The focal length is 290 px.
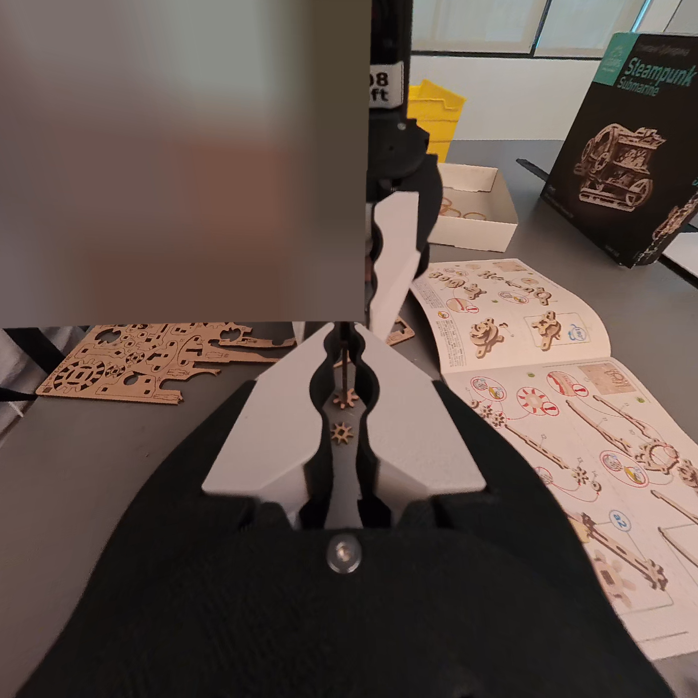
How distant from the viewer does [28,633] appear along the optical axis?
0.409 feet

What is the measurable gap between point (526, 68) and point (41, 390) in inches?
132.44

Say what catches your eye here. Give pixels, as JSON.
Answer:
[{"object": "thin wooden rod", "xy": [344, 368]}]

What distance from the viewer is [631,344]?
0.244 metres

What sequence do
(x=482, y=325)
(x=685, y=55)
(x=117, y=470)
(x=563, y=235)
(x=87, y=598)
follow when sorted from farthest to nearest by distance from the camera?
(x=563, y=235) > (x=685, y=55) > (x=482, y=325) > (x=117, y=470) > (x=87, y=598)

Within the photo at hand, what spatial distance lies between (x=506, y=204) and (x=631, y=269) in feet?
0.501

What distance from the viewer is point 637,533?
0.501ft

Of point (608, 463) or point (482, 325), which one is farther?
point (482, 325)

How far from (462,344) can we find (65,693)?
0.230m

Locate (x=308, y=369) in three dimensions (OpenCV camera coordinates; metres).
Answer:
(-0.014, 0.007, 0.100)

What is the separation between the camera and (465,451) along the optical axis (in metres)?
0.072

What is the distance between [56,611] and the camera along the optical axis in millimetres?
129

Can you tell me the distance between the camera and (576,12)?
209.0 centimetres

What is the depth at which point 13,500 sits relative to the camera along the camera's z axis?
0.158m

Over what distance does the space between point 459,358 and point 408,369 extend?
13.8cm

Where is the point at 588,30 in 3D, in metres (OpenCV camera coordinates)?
(1.761, -2.348, 2.158)

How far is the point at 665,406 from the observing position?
20.5 cm

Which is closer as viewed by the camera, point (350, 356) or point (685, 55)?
point (350, 356)
